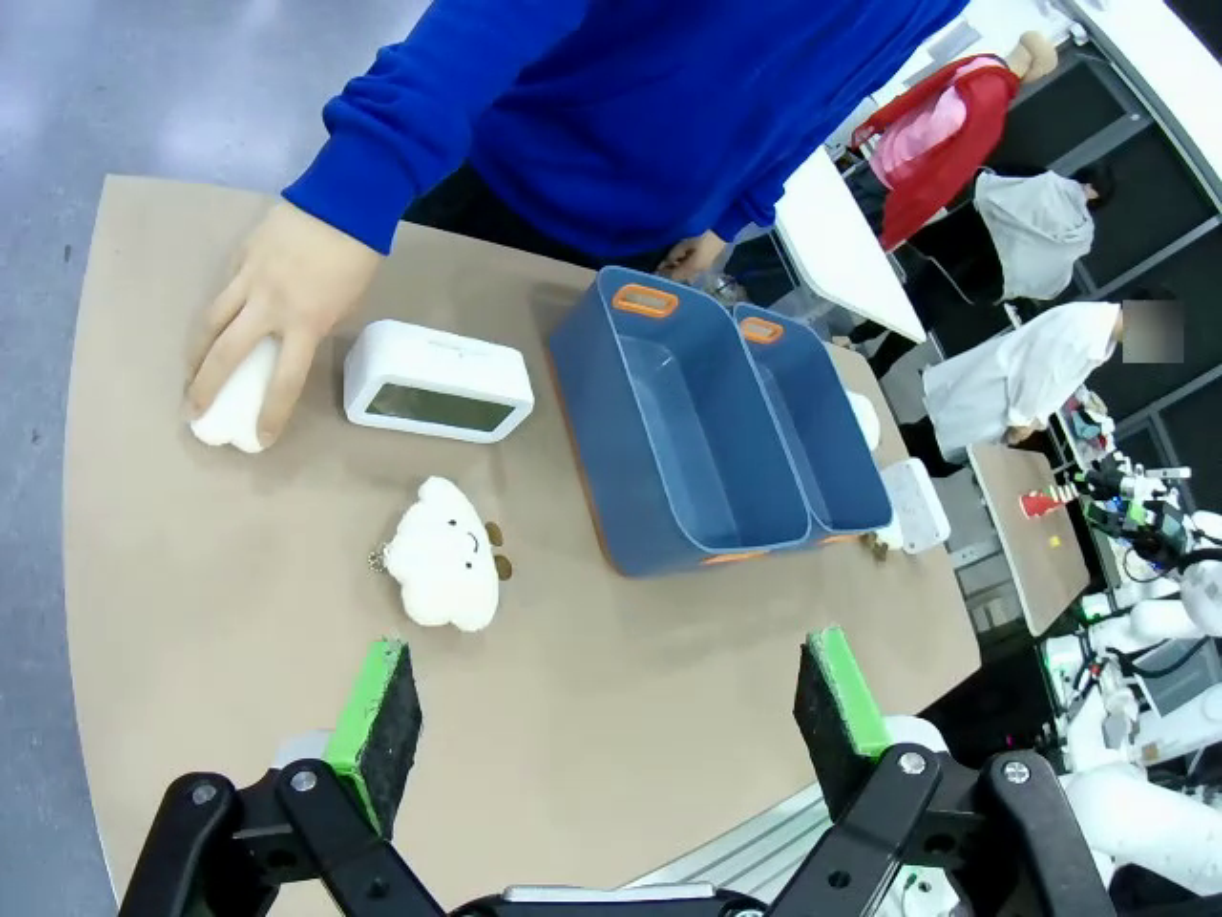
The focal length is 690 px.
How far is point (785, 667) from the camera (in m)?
0.685
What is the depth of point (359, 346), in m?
0.458
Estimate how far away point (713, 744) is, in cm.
57.7
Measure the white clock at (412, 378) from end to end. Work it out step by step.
Real span ~ 14.3 cm
Edges: (344, 367), (534, 398)
Span in the image = sqrt((534 - 344)**2 + (398 - 367)**2) = 193 px
